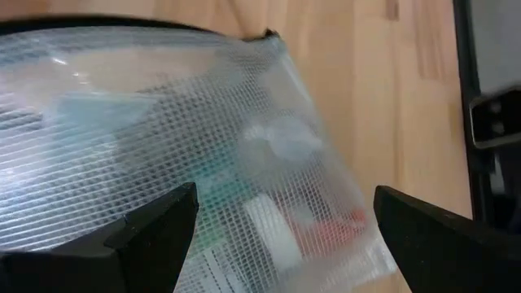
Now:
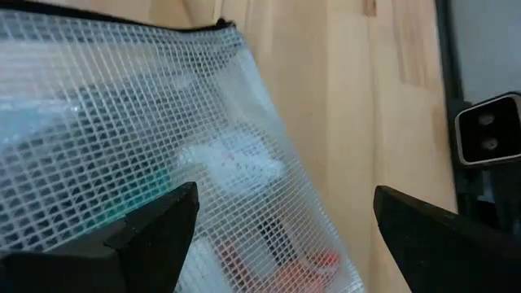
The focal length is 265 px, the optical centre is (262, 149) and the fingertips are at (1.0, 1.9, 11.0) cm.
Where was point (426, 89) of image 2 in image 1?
[442, 82]
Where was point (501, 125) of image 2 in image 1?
[509, 114]
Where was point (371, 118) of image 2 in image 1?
[393, 106]
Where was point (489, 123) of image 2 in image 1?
[498, 112]
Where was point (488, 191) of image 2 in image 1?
[498, 170]
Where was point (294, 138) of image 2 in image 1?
[327, 121]
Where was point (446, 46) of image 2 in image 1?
[464, 44]
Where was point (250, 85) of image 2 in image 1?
[293, 81]
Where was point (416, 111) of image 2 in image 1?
[433, 100]
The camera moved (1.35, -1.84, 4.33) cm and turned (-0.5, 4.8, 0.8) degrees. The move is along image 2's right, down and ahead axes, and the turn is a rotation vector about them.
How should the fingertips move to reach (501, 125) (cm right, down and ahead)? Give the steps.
Match in image 1: (509, 114)
Lens distortion: small
With the camera's turn undone = (509, 114) rotated by (0.5, -4.8, -0.8) degrees = (470, 111)
Parallax in x = 470 - 501 = -31 px
Pixels from centre = 470 - 262 = 208 px
Depth = (focal length × move right - pixels from centre × move ahead) / parallax = (265 × 1.35 - 208 × 4.33) / (-31) = (357.75 - 900.64) / (-31) = -542.89 / (-31) = 17.5 cm
Right of the camera ≈ 16.0 cm
Down from the camera ≈ -1.6 cm
Offset = (right, down, depth) - fingertips = (16.0, -1.6, 17.5) - (1.0, 1.9, 11.0) = (15.0, -3.5, 6.5) cm
Between the fingers? no
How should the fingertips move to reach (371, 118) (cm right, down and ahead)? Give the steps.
Match in image 1: (393, 106)
Lens distortion: small
With the camera's turn undone = (393, 106) rotated by (0.5, -4.8, -0.8) degrees = (366, 104)
Parallax in y = 104 - 118 = -14 px
Pixels from centre = 104 - 149 = -45 px
Depth = (focal length × move down - pixels from centre × move ahead) / parallax = (265 × (-1.84) - (-45) × 4.33) / (-14) = (-487.6 - (-194.85)) / (-14) = -292.75 / (-14) = 20.9 cm
Right of the camera = (x - centre x) × depth / focal length = (371 - 262) × 20.9 / 265 = 8.6 cm
Down from the camera = (y - centre y) × depth / focal length = (118 - 149) × 20.9 / 265 = -2.4 cm
Offset = (right, down, depth) - fingertips = (8.6, -2.4, 20.9) - (1.0, 1.9, 11.0) = (7.6, -4.3, 9.9) cm
Between the fingers? no
